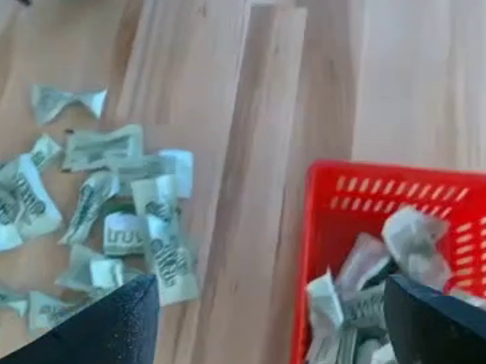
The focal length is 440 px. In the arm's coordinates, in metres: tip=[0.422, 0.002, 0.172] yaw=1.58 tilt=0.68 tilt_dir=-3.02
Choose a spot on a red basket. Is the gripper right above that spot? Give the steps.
Red basket: pixel (470, 194)
Where the gripper would land: (277, 333)
Gap right in the image: about 0.115 m
Gap up in the image: about 0.075 m
Image right, in the arm's axes = (cos(yaw), sin(yaw)) = (cos(1.58), sin(1.58)) = (-0.009, 1.000)
Image up, in the arm's axes = (-sin(yaw), cos(yaw)) = (-1.000, -0.009)
Move = gap right * image right + gap up * image up = 0.115 * (-0.009, 1.000) + 0.075 * (-1.000, -0.009) = (-0.076, 0.114) m
Goal = tip + move = (0.422, 0.002) + (-0.076, 0.114) = (0.346, 0.116) m
Distance to move = sqrt((-0.076)^2 + 0.114^2) = 0.137 m
Lined up (within 0.02 m)? 0.137 >= 0.02, so no
